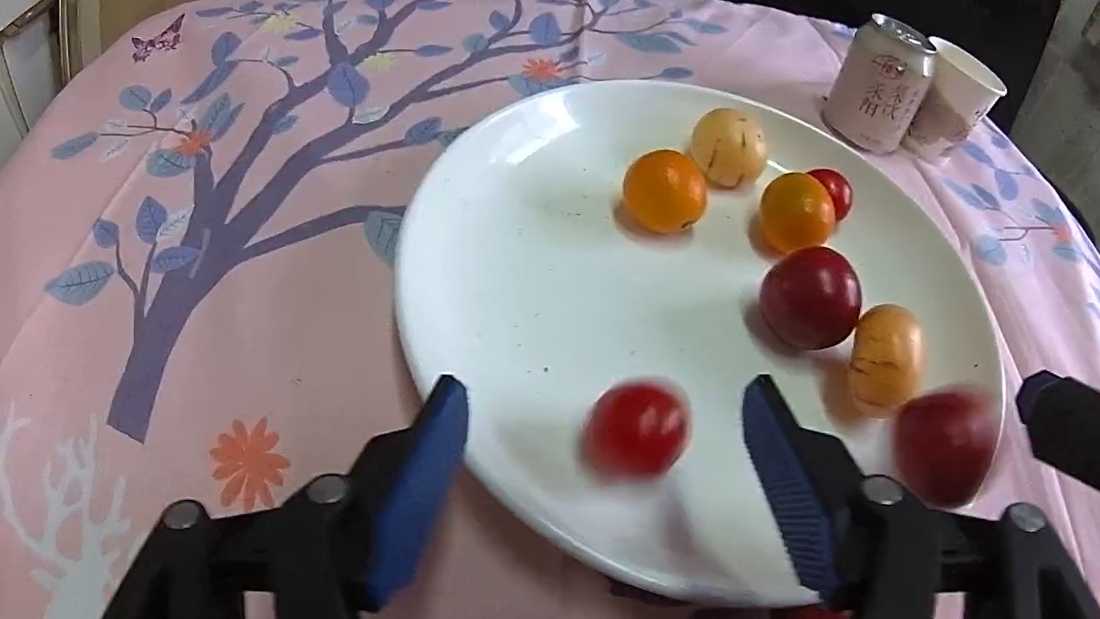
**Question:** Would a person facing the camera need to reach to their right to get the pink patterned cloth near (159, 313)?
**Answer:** Yes.

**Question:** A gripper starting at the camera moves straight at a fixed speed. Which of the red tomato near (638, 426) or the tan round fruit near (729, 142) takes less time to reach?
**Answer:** The red tomato.

